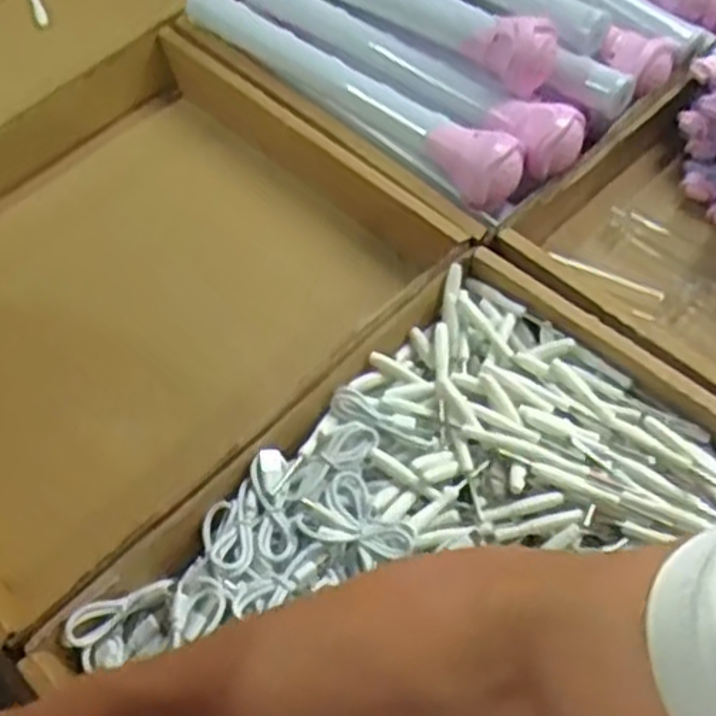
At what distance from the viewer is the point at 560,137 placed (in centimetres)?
63.8

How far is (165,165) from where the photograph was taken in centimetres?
75.7

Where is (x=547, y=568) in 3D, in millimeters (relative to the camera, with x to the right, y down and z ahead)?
(59, 66, 293)

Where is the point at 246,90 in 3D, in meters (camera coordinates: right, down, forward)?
(-0.086, -0.207, 0.713)

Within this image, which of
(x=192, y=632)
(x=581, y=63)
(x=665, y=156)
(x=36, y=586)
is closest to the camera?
(x=192, y=632)

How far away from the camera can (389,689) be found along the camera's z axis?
0.311 m

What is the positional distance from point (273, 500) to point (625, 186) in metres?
0.435

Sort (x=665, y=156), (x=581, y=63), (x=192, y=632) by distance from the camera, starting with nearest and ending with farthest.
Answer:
(x=192, y=632) < (x=581, y=63) < (x=665, y=156)

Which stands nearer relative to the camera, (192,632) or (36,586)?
(192,632)

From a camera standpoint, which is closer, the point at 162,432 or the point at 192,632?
the point at 192,632

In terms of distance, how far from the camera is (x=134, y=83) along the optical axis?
763mm

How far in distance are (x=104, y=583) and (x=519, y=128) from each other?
0.405m

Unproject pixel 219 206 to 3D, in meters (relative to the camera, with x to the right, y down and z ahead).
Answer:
(-0.110, -0.120, 0.739)

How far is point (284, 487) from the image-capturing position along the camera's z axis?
55.6cm

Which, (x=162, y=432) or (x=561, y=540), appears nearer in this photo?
(x=561, y=540)

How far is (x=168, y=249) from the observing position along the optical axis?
0.720m

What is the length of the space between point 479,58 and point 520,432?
28.0cm

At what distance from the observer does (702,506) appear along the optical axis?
1.738 ft

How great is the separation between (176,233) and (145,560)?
0.287m

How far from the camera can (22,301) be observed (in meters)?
0.689

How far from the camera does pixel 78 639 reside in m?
0.517

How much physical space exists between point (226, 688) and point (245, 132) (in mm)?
515

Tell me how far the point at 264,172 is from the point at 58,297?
0.187 m
